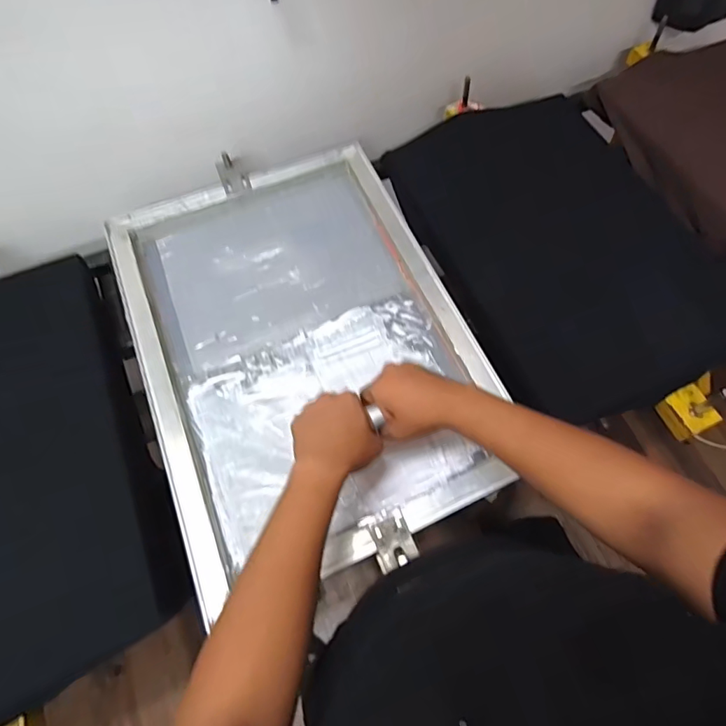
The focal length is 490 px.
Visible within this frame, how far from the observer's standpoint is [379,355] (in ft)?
2.486

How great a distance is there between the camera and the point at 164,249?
85.8 centimetres

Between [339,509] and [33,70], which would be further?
[33,70]

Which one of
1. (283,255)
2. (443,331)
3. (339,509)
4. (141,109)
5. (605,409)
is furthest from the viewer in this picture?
(141,109)

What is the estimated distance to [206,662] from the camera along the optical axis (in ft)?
1.264

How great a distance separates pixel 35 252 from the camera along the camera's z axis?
3.769 feet

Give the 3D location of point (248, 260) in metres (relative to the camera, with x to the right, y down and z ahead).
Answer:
(-0.187, -0.176, 0.840)

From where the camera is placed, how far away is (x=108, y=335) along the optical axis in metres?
0.870

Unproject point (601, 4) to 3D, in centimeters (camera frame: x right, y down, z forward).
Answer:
(52.6, -78.9, 99.0)

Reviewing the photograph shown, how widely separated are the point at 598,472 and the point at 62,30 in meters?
1.191

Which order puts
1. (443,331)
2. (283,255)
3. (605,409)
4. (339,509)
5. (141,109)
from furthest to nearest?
1. (141,109)
2. (605,409)
3. (283,255)
4. (443,331)
5. (339,509)

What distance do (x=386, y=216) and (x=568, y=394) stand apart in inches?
19.54

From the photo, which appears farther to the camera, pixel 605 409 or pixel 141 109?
pixel 141 109

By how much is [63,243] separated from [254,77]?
56.3 cm

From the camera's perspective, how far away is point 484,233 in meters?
0.945

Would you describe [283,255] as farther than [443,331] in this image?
Yes

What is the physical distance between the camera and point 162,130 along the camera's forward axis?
108.2cm

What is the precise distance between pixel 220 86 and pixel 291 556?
1.005 m

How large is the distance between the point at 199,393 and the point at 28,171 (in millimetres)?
709

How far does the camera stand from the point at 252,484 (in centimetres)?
68.4

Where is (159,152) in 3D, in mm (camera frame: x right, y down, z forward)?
(-441, -467, 1108)

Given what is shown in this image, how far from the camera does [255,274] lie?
2.720ft

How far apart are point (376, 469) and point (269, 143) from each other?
819 mm
